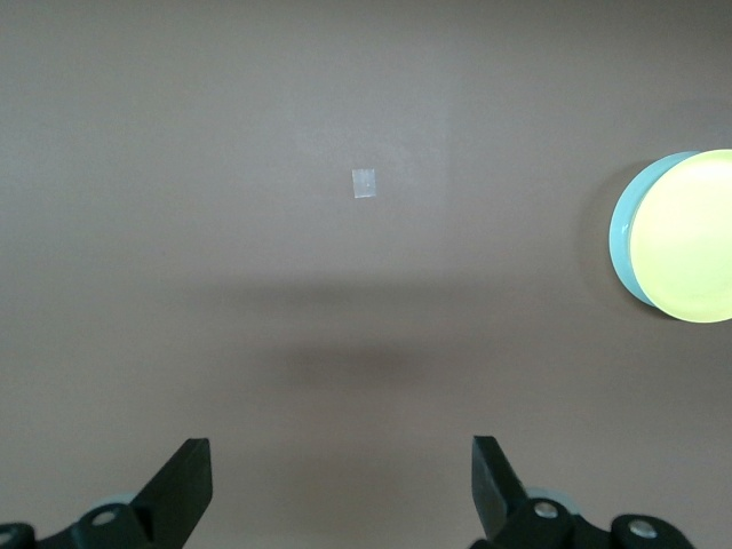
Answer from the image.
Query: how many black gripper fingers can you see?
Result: there are two black gripper fingers.
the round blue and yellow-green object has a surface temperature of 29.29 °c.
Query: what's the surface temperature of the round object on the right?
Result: 29.29 °c
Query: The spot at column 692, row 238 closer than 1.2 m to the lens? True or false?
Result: True.
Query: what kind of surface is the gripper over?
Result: it's a plain, greyish-beige flat surface.
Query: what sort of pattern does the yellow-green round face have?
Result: none, it's a plain solid colour
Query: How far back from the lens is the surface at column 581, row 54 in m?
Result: 0.472 m.
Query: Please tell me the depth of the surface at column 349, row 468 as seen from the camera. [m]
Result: 0.535 m.
